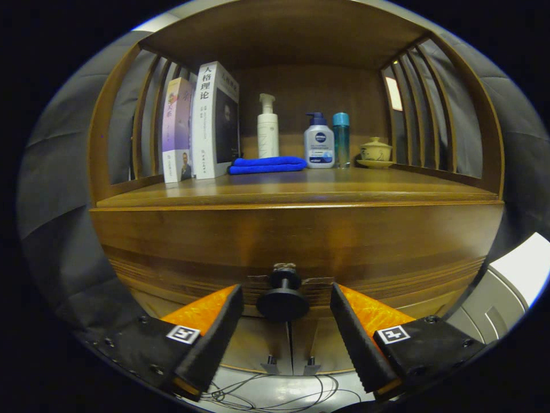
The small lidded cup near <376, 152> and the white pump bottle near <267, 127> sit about 23.6 centimeters from each other.
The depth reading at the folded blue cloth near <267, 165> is 31.6 centimeters.
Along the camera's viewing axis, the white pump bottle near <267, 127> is 35.2 centimeters out.
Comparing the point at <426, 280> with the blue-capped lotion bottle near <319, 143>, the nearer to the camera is the point at <426, 280>.
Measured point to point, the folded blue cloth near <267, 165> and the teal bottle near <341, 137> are 17.3 centimeters apart.
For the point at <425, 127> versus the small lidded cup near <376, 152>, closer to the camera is the point at <425, 127>.
